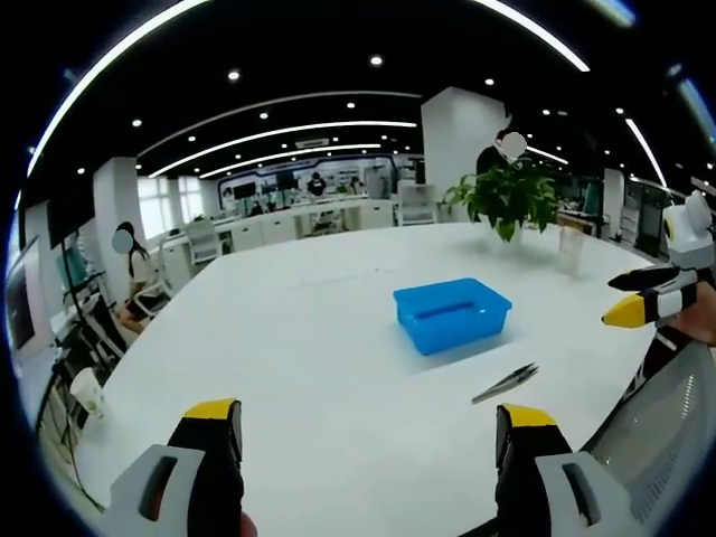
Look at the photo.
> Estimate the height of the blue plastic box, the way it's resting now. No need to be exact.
5 cm
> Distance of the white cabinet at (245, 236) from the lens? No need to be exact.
241 cm
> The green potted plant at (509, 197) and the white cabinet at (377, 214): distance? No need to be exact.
228 cm
